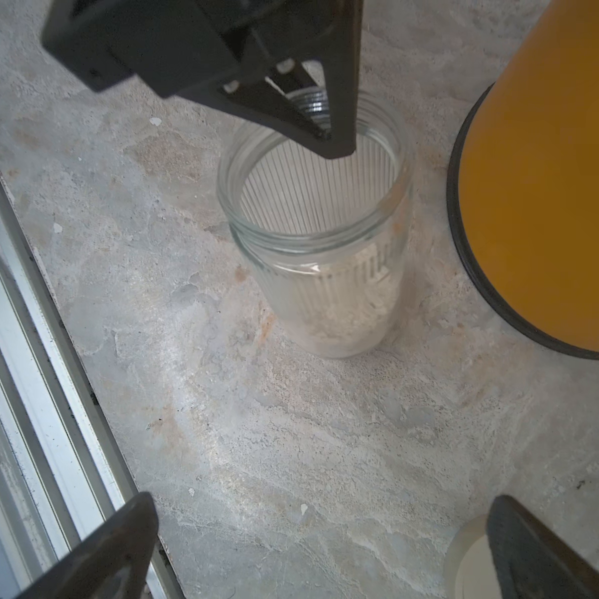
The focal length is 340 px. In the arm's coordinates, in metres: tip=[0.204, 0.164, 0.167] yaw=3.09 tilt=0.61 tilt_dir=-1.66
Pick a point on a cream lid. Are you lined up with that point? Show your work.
Cream lid: pixel (466, 565)
Spot straight below the gripper: (320, 420)
Error right in the image ≈ 0.102 m
Error up in the image ≈ -0.087 m
Image right, in the arm's axes = (cos(yaw), sin(yaw)) = (cos(3.09), sin(3.09)) = (-0.999, 0.052)
Image up, in the arm's axes = (-sin(yaw), cos(yaw)) = (-0.052, -0.999)
Move = error right × image right + error up × image up = 0.102 × (-0.999, 0.052) + (-0.087) × (-0.052, -0.999) = (-0.097, 0.092) m
Goal = tip + move = (0.204, 0.164) + (-0.097, 0.092) = (0.107, 0.256) m
Length of the move = √((-0.097)² + 0.092²) = 0.134 m
Lined up (within 0.02 m)? 0.134 ≥ 0.02, so no
